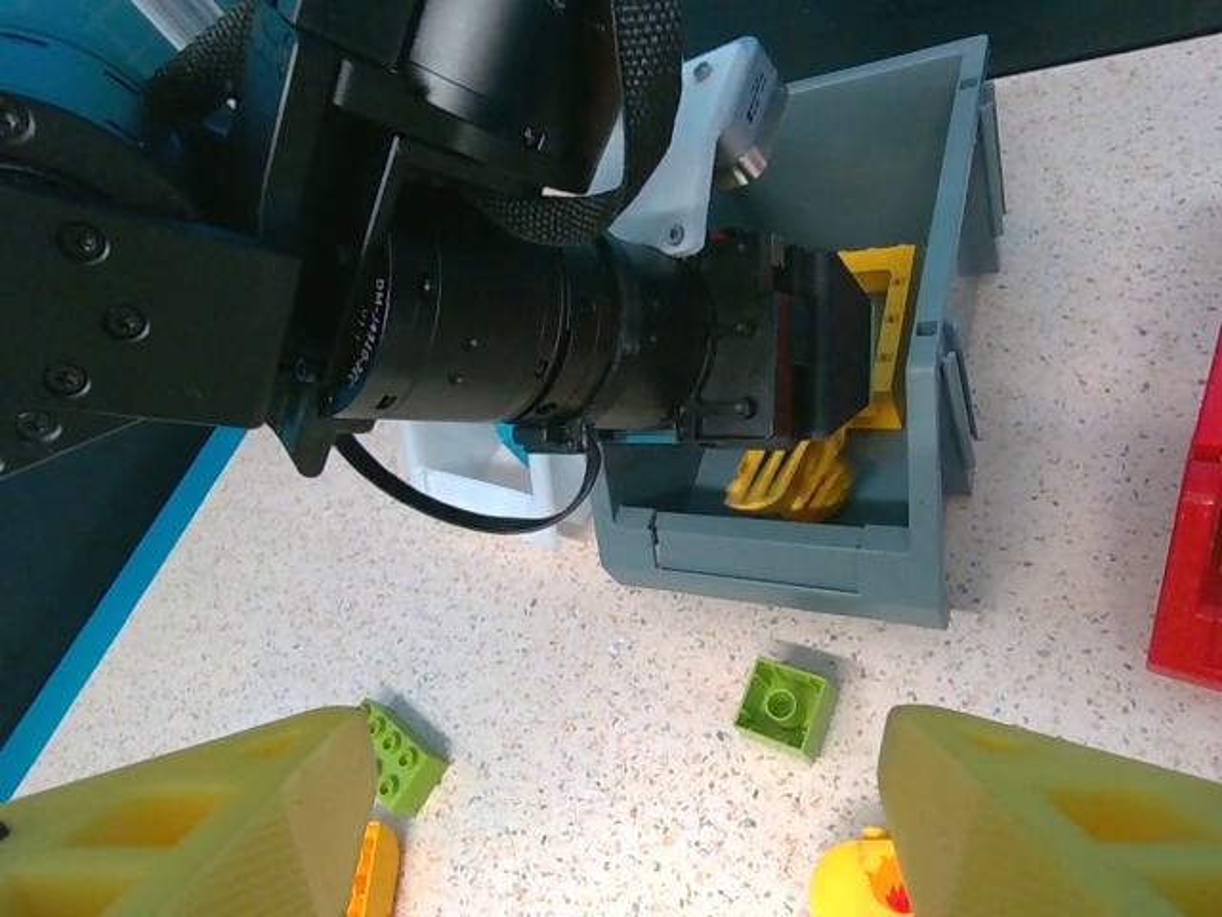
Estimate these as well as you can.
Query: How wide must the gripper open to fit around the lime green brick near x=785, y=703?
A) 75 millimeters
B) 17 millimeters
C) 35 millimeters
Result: C
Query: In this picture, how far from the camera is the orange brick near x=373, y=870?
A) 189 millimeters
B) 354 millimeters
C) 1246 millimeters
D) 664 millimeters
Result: B
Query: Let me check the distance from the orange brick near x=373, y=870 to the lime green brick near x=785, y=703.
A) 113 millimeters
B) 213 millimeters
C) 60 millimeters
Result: B
